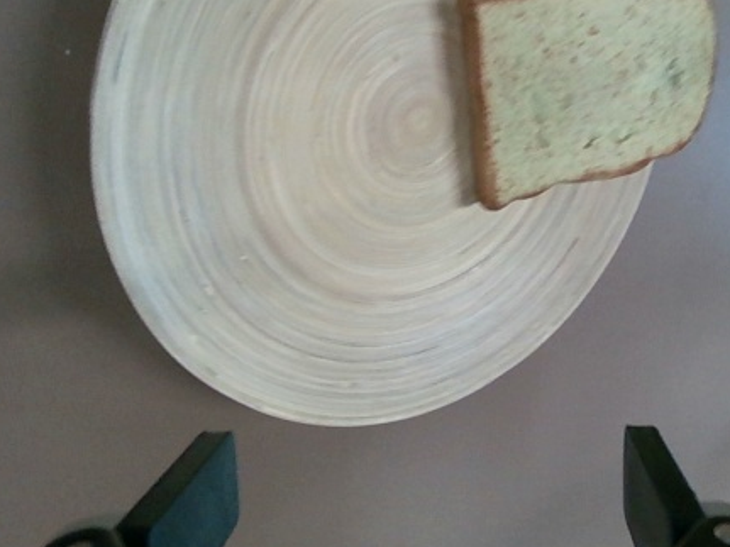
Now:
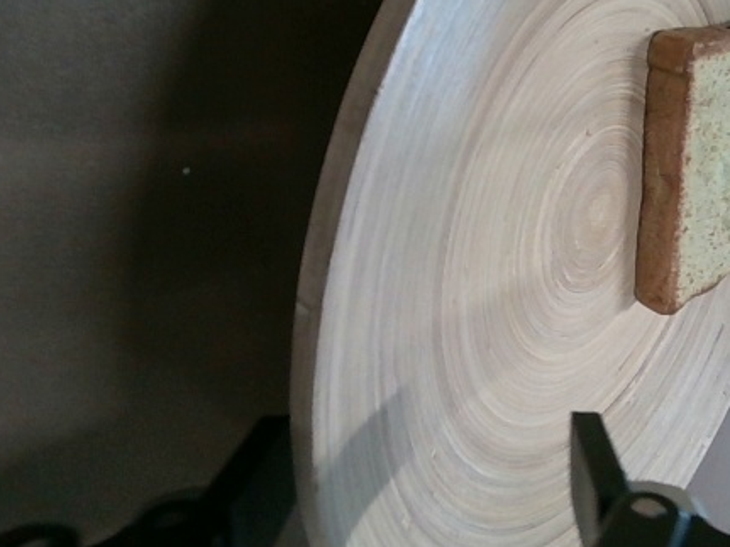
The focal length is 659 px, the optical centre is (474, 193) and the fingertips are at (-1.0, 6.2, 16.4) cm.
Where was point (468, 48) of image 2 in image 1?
out of view
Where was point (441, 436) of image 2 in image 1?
[251, 248]
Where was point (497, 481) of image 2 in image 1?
[316, 301]
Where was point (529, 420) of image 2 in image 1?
[353, 267]
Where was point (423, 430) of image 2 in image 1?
[230, 237]
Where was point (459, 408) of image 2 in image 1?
[273, 236]
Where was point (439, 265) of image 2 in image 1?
[239, 128]
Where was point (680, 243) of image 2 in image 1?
[492, 151]
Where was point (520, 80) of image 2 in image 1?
[307, 11]
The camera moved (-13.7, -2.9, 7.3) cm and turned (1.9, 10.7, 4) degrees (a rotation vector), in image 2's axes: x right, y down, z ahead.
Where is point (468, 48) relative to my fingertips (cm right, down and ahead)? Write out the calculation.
Same point in image 1: out of view, so can't triangulate
Depth ≈ 14.5 cm
Right of the camera = (x - centre x) * depth / focal length = (468 - 474) * 14.5 / 659 = -0.1 cm
Down from the camera = (y - centre y) * depth / focal length = (48 - 193) * 14.5 / 659 = -3.2 cm
Offset = (right, down, depth) - fingertips = (-0.1, -3.2, 14.5) - (-1.0, 6.2, 16.4) = (0.9, -9.4, -1.9) cm
Between the fingers? no
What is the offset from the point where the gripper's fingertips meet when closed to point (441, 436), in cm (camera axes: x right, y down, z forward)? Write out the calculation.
Same point in image 1: (251, 248)
Lens distortion: small
With the camera's turn undone = (251, 248) rotated by (-1.9, -10.7, -4) degrees = (107, 297)
Parallax in x = 107 - 441 = -334 px
Pixels from centre = 107 - 474 = -367 px
Depth = (focal length * move right - pixels from centre * move ahead) / parallax = (659 * (-13.7) - (-367) * 7.3) / (-334) = (-9028.3 - (-2679.1)) / (-334) = -6349.2 / (-334) = 19.0 cm
Right of the camera = (x - centre x) * depth / focal length = (441 - 474) * 19.0 / 659 = -1.0 cm
Down from the camera = (y - centre y) * depth / focal length = (436 - 193) * 19.0 / 659 = 7.0 cm
Offset = (right, down, depth) - fingertips = (-1.0, 7.0, 19.0) - (-1.0, 6.2, 16.4) = (0.0, 0.8, 2.6) cm
Between the fingers? no
